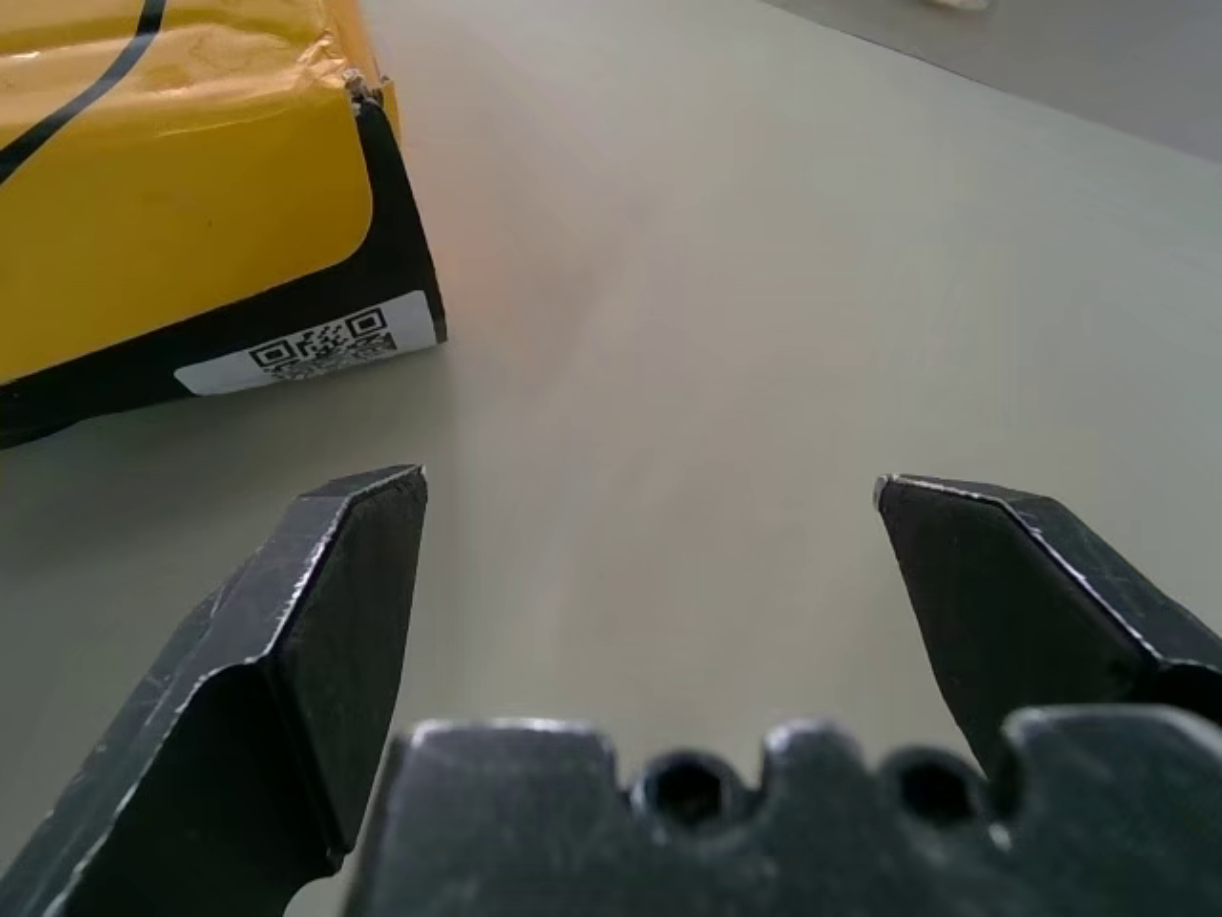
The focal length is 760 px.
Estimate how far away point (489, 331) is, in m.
0.178
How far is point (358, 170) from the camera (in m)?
0.129
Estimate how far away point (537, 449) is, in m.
0.165
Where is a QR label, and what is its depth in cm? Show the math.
Location: (396, 325)
Edge pixels: (195, 393), (429, 316)
Span in pixels = √((429 - 195)² + (393 - 316)²) = 246 px
Real span ≈ 5.4 cm
Distance from the camera = focal length × real span / span in pixels = 760 × 5.4 / 246 = 16.7 cm
